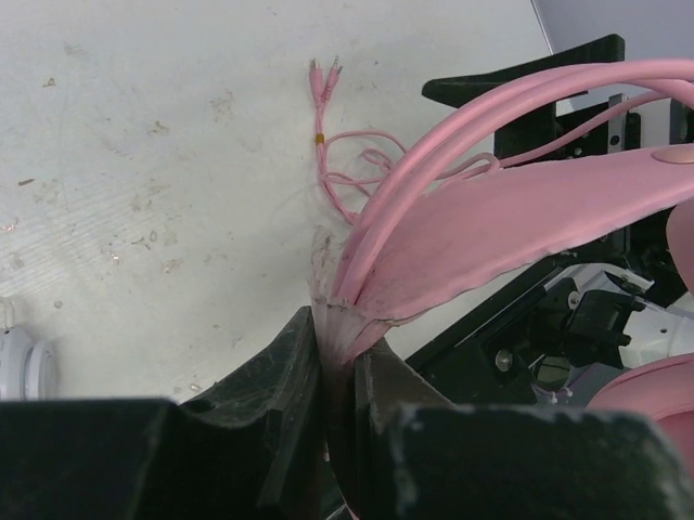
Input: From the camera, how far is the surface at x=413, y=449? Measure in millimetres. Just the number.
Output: 32
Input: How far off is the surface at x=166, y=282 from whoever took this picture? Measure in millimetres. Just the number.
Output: 457
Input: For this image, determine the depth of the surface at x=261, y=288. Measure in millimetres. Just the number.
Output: 499
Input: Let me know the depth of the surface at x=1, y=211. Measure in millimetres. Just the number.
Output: 402
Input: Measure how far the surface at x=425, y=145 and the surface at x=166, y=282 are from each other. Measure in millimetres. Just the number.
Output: 392
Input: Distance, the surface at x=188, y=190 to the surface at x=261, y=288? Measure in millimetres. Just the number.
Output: 124
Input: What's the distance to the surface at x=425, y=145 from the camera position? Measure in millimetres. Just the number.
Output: 121
